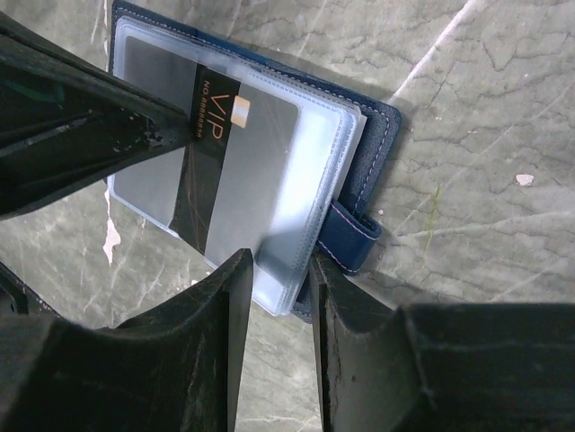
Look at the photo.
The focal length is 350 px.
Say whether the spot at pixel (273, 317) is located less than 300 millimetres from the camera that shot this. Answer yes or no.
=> Yes
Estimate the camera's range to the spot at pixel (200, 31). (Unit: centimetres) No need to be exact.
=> 16 centimetres
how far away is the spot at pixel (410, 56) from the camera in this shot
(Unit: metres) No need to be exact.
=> 0.12 metres
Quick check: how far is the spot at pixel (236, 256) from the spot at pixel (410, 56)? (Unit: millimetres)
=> 94 millimetres
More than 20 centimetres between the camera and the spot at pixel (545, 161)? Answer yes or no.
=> No
